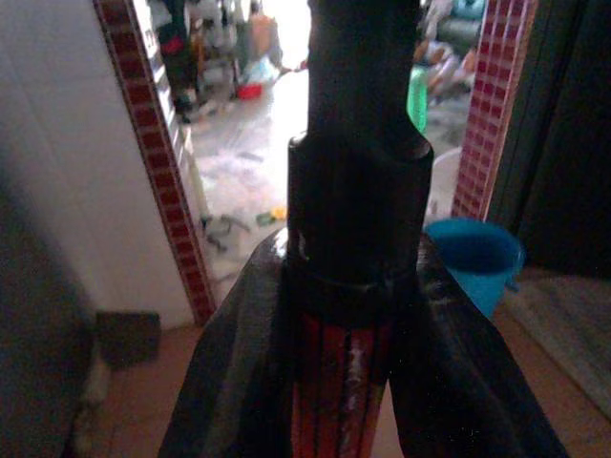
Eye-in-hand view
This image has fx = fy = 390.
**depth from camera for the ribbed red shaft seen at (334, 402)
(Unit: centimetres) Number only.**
7.8

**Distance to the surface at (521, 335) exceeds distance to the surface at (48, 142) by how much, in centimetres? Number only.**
23.6

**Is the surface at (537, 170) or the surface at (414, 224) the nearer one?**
surface at (414, 224)

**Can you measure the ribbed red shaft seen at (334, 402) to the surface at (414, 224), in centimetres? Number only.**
4.1

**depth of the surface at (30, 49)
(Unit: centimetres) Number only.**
71.4

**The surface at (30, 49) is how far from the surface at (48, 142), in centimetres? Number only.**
18.3

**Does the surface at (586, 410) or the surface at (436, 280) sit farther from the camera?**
surface at (586, 410)

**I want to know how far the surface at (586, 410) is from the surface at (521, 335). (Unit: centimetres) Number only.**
21.6

